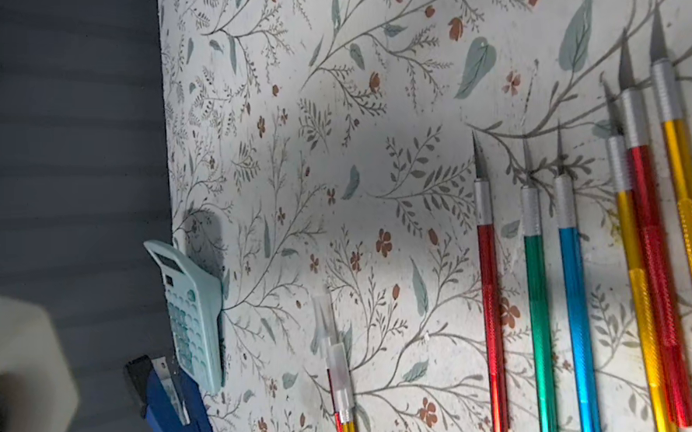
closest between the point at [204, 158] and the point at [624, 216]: The point at [624, 216]
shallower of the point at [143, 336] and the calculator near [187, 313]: The calculator near [187, 313]
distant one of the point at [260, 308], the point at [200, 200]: The point at [200, 200]
